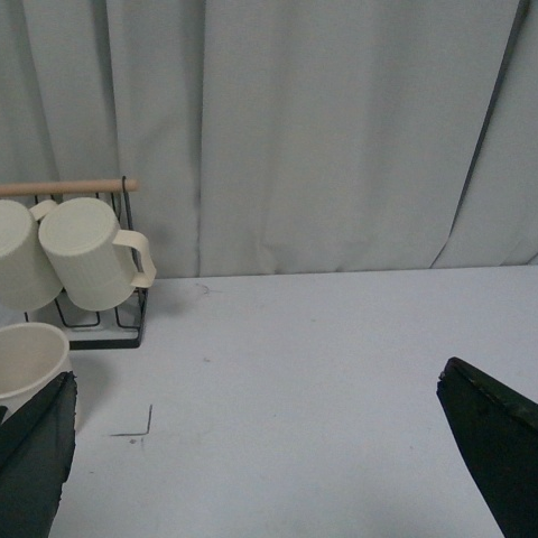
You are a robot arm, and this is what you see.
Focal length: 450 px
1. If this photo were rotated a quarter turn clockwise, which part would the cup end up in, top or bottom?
top
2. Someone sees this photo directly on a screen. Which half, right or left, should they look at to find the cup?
left
